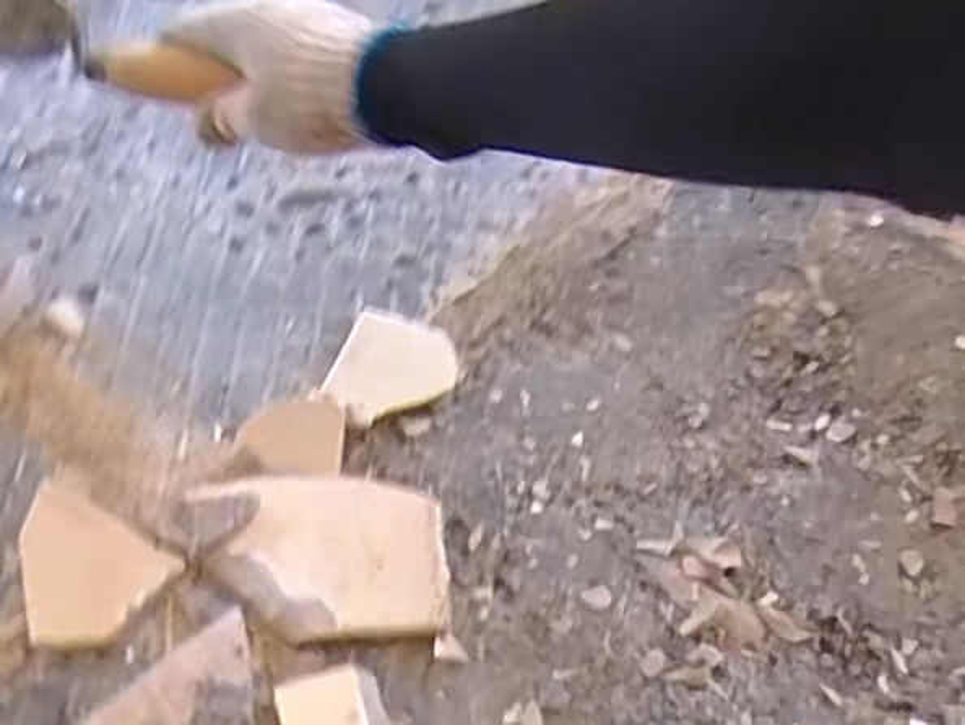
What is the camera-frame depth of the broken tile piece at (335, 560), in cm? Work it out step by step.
Opposite edges: (204, 565), (444, 548)
True size across the line of sight: about 12.4 cm
Apparent size = sqrt((444 - 204)^2 + (565 - 548)^2) = 241 px
Focal length: about 1000 px
Distance from the camera = focal length * true size / apparent size = 1000 * 12.4 / 241 = 51.5 cm
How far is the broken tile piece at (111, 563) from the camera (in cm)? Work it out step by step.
Opposite edges: (64, 483), (65, 649)
True size across the line of sight: about 8.4 cm
Apparent size = sqrt((65 - 64)^2 + (649 - 483)^2) = 166 px
Distance from the camera = focal length * true size / apparent size = 1000 * 8.4 / 166 = 50.6 cm
